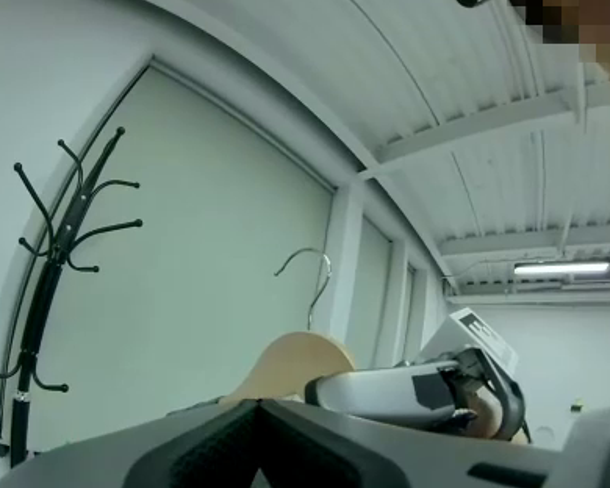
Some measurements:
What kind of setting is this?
An indoor room with white walls and exposed ceiling beams.
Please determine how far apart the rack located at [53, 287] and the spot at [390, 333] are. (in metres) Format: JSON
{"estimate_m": 2.35}
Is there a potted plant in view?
No, there isn't one.
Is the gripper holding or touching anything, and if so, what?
It looks to be at a wooden clothes hanger with a metal hook, though the contact itself is hidden from view.
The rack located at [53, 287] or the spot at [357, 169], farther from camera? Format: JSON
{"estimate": "spot at [357, 169]"}
